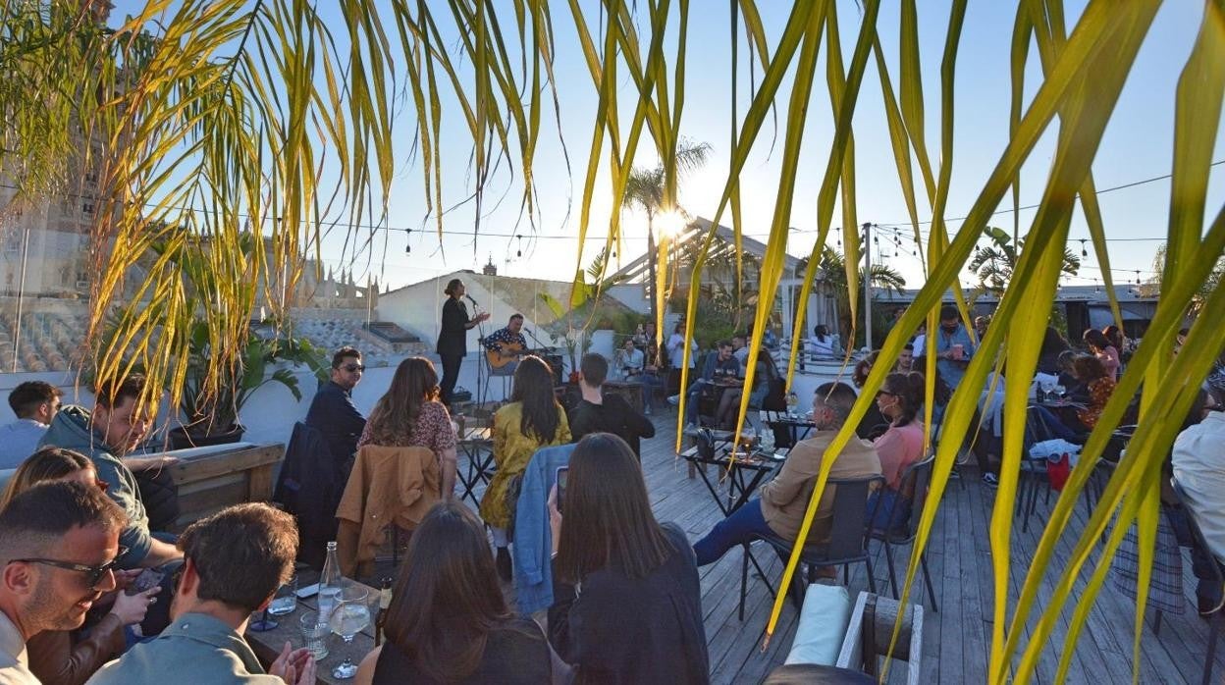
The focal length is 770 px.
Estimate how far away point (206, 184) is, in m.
1.78
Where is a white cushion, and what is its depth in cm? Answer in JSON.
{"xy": [821, 625], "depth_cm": 257.0}
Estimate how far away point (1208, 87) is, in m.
0.94
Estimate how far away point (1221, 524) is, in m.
3.53
